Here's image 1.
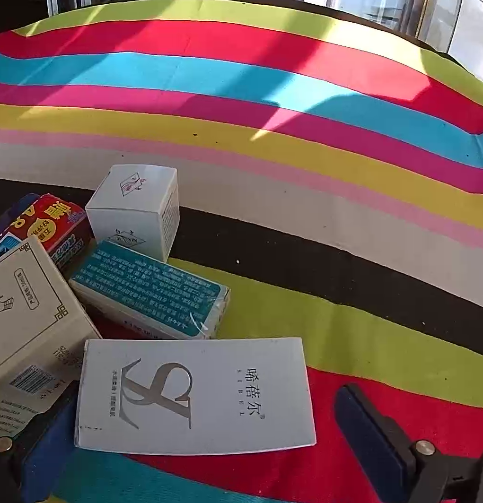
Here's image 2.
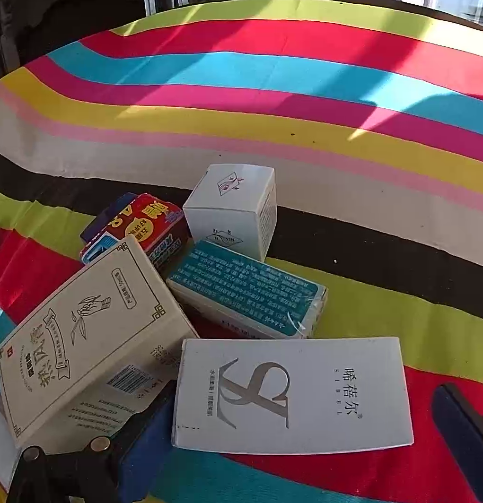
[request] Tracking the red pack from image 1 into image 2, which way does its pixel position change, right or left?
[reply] Right
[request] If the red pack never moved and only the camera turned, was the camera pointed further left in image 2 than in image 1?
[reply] Yes
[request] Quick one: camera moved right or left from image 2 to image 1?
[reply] Right
